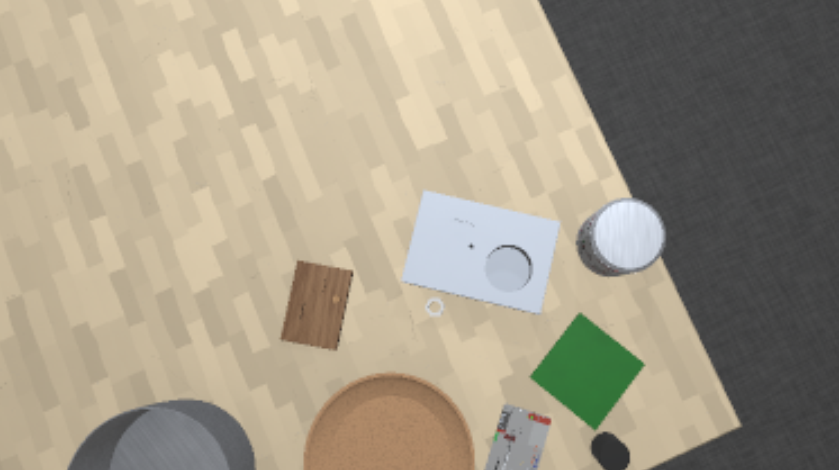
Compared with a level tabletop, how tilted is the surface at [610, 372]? Approx. 0°
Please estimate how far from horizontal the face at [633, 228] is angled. Approx. 0°
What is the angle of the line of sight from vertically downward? Approx. 7°
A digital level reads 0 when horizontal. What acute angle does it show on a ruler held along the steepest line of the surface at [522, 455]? Approx. 0°
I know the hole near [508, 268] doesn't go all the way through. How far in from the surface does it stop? Approx. 4 cm
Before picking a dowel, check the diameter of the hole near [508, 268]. Approx. 5 cm
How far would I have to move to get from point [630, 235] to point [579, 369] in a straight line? Approx. 18 cm
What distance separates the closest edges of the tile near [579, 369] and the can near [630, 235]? Approx. 5 cm
